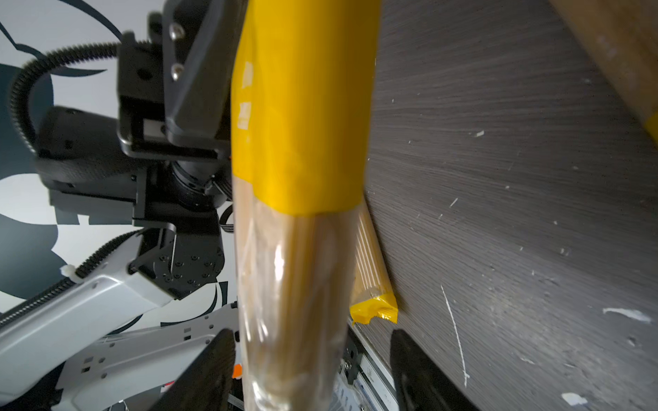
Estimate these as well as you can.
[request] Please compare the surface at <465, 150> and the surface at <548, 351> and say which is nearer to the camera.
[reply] The surface at <548, 351>.
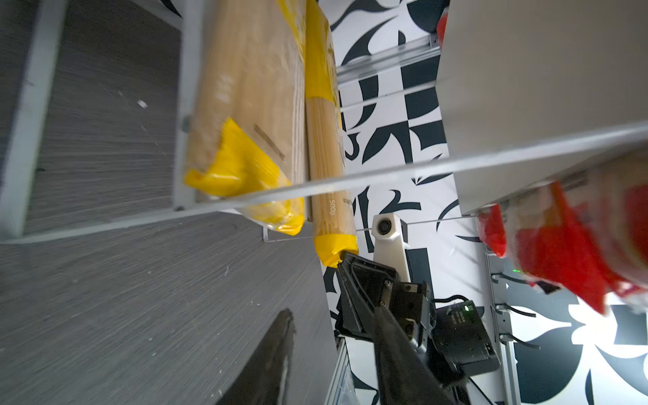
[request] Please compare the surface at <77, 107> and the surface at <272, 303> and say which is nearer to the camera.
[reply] The surface at <77, 107>.
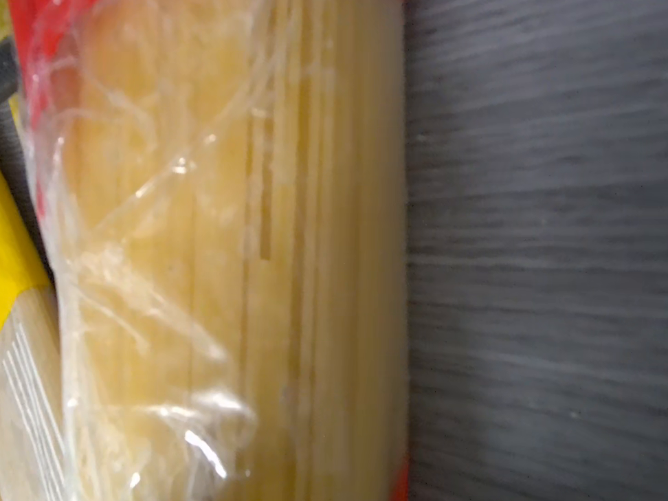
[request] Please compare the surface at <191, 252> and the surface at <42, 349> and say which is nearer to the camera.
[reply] The surface at <191, 252>.
